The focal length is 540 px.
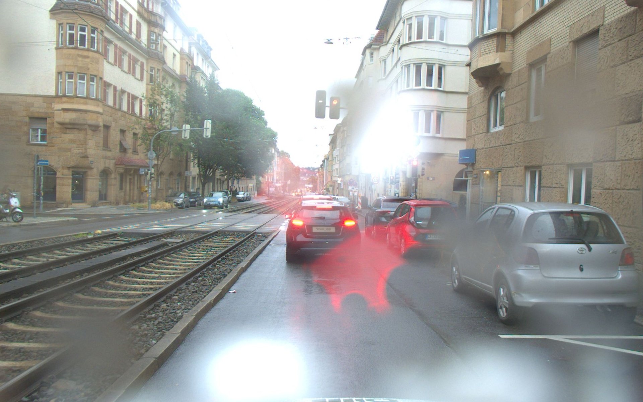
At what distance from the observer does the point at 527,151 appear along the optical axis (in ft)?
57.4

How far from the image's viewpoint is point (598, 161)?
13211 mm

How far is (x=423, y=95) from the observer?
127 feet

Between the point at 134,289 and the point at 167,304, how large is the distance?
6.69ft

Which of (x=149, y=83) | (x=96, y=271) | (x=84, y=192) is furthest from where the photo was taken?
(x=149, y=83)

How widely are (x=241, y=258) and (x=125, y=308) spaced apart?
5.25 metres

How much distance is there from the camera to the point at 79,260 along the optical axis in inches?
473

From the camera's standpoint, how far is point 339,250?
12.3 m

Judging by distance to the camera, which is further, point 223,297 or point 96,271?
point 96,271

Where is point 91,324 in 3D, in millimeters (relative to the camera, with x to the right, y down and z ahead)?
(-2942, 1516, 6774)

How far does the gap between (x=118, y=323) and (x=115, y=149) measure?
134 ft

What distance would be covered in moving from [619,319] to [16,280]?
9489 millimetres

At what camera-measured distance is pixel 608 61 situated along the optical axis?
13.0 meters

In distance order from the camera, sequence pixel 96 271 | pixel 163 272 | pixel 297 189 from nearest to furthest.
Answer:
pixel 96 271 → pixel 163 272 → pixel 297 189

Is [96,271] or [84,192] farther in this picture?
[84,192]

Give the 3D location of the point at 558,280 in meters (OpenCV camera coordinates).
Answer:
(2.74, 0.94, 6.40)

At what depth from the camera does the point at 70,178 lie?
3892cm

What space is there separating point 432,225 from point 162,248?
25.0 feet

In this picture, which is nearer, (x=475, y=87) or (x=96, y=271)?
(x=96, y=271)

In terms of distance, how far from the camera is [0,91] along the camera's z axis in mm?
38437

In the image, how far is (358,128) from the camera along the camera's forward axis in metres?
77.3

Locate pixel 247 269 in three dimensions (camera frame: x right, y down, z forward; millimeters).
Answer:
(-1634, 1429, 11231)

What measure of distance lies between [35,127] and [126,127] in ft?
28.2
